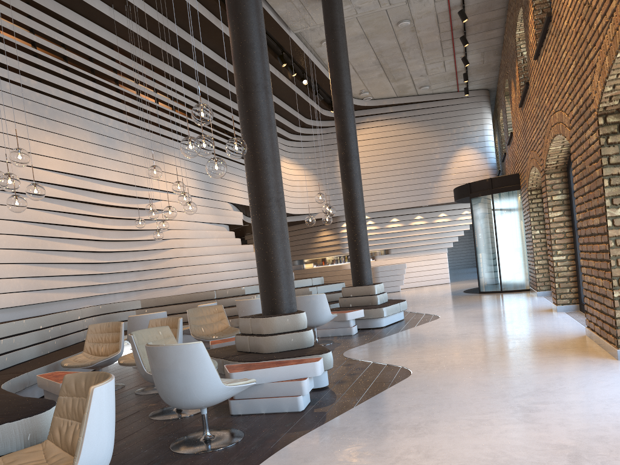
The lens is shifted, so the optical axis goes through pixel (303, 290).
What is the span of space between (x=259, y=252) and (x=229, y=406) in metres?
1.72

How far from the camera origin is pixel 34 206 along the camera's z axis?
23.2 feet

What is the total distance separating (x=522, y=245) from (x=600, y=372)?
8.66m

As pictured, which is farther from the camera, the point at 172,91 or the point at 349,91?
the point at 172,91

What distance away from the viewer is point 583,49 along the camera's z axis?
5014mm

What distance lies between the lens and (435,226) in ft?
60.5

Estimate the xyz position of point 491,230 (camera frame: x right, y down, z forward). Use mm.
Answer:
(4543, -1436, 12931)

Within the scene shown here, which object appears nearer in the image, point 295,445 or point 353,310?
point 295,445

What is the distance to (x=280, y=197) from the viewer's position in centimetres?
551

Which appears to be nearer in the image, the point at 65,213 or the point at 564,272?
the point at 65,213

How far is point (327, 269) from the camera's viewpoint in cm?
1908

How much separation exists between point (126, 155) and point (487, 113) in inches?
489

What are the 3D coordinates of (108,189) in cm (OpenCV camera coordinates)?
(-312, -161, 854)

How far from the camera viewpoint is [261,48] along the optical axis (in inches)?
213

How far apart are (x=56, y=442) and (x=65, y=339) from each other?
5.72 metres

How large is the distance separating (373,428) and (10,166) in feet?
18.7

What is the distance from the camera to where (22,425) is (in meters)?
2.79

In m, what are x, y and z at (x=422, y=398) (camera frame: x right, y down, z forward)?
(0.96, 0.87, 4.33)

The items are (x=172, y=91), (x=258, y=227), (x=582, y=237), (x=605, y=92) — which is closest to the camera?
(x=605, y=92)

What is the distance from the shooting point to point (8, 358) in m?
6.31

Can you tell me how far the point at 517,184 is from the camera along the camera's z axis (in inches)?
492

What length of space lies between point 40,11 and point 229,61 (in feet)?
15.2

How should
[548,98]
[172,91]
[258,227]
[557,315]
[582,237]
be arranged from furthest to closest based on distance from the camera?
[172,91]
[557,315]
[548,98]
[582,237]
[258,227]
